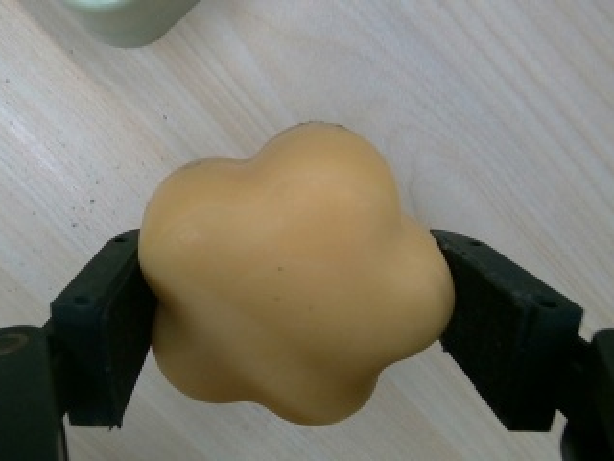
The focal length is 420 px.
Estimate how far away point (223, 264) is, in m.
0.074
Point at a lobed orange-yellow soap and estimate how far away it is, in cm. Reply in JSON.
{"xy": [296, 273], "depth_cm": 7.2}
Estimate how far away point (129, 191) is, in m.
0.163
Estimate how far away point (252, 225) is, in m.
0.072
